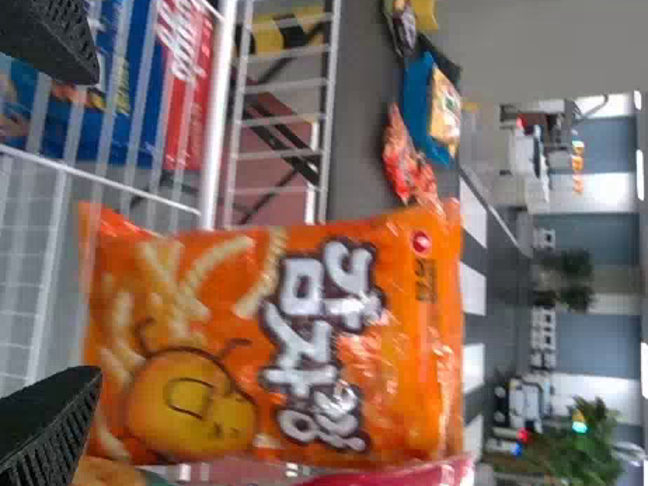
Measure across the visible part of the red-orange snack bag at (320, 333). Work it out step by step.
Real size: about 21.0 cm
Edge pixels: (86, 337), (462, 332)
Size in the image = sqrt((462 - 86)^2 + (337 - 332)^2) = 376 px
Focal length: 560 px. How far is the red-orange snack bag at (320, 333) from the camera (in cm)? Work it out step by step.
Depth = focal length * real size / size in the image = 560 * 21.0 / 376 = 31.3 cm
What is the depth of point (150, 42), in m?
0.404
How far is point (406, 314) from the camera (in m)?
0.298
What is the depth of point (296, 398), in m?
0.293
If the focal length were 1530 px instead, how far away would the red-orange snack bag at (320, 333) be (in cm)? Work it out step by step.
Depth = focal length * real size / size in the image = 1530 * 21.0 / 376 = 85.5 cm
